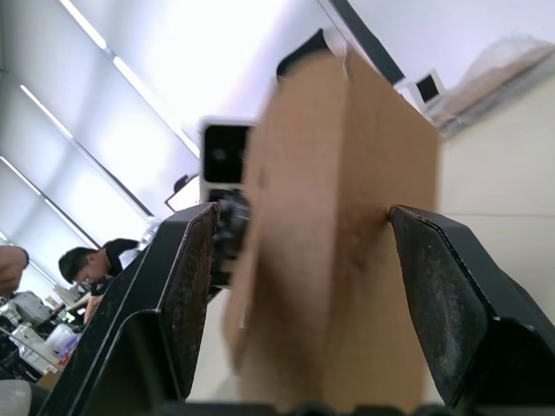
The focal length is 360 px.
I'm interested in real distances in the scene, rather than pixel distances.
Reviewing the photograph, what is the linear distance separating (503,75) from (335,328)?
61.5 cm

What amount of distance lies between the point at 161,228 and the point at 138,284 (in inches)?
0.65

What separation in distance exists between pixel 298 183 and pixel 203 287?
37 millimetres

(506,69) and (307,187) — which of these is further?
(506,69)

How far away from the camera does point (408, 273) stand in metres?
0.09

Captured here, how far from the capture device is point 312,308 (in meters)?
0.09

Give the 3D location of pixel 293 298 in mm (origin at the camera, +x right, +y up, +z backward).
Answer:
(4, -22, -88)

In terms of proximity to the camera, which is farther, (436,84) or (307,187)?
(436,84)

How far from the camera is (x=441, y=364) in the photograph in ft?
0.23

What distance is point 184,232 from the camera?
7.4 cm

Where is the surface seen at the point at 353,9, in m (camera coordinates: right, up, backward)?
(0.225, 0.588, -1.058)

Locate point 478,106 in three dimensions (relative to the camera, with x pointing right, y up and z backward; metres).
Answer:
(0.309, 0.156, -0.550)

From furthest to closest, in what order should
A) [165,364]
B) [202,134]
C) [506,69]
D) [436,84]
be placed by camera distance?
[436,84] → [506,69] → [202,134] → [165,364]

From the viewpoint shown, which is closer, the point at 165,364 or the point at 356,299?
the point at 165,364

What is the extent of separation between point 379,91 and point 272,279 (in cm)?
6.3

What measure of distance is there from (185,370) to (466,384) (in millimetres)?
52

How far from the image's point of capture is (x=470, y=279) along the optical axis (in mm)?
63

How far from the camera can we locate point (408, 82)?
74.9 cm

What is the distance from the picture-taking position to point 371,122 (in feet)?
0.33

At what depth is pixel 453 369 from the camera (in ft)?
0.22

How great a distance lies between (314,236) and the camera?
0.298 feet

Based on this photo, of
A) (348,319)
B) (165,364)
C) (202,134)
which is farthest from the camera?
(202,134)
